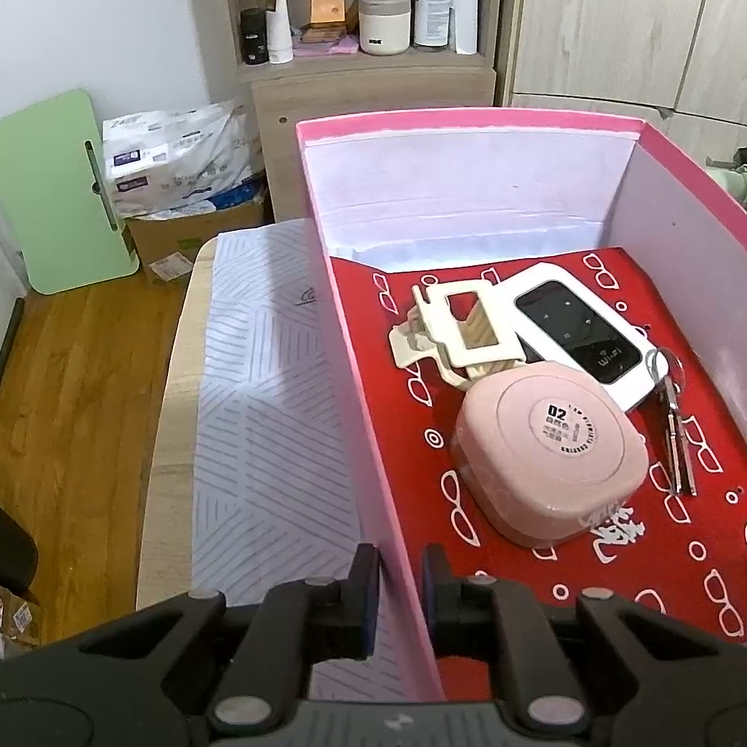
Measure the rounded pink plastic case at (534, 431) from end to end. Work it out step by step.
True size ~ 7.9 cm
Endpoints: (495, 373), (597, 526)
Size in the image = sqrt((597 - 495)**2 + (526 - 373)**2) = 184 px
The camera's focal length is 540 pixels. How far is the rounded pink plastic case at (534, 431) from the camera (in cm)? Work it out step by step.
Distance = focal length * true size / size in the image = 540 * 7.9 / 184 = 23.2 cm
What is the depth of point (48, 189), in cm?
108.4
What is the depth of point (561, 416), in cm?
22.2
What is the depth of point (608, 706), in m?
0.07
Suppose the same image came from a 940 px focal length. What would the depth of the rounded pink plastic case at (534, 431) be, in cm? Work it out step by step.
Distance = focal length * true size / size in the image = 940 * 7.9 / 184 = 40.4 cm
